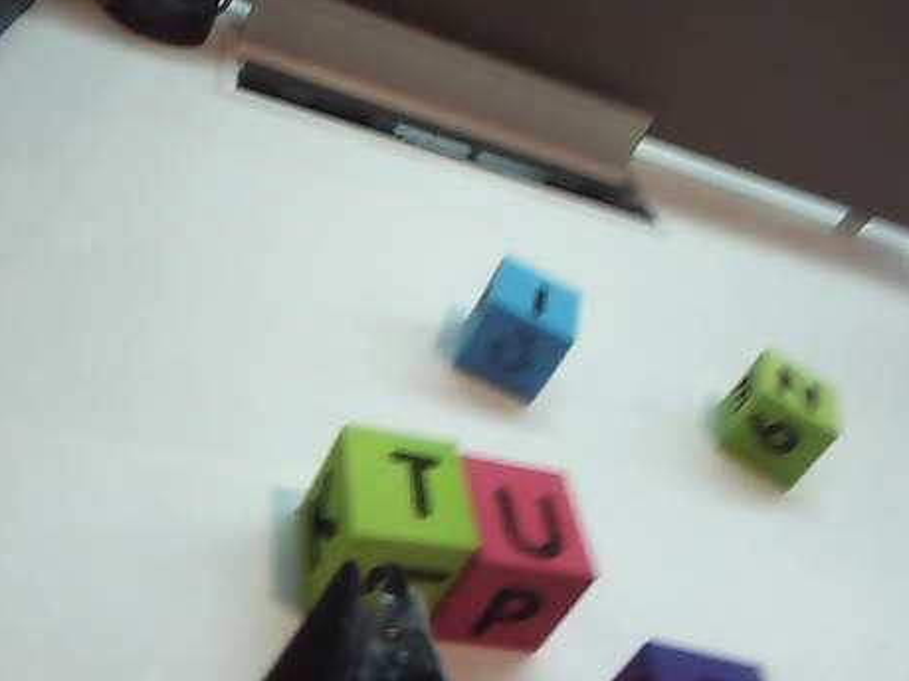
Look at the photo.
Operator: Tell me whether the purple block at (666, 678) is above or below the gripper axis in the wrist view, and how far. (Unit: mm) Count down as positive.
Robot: 210
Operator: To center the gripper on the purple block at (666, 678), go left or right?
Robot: right
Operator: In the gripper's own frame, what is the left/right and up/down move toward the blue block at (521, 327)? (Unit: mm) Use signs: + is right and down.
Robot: (40, 190)
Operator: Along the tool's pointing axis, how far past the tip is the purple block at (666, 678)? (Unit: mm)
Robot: 140
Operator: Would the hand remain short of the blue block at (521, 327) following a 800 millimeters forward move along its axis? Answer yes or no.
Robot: no
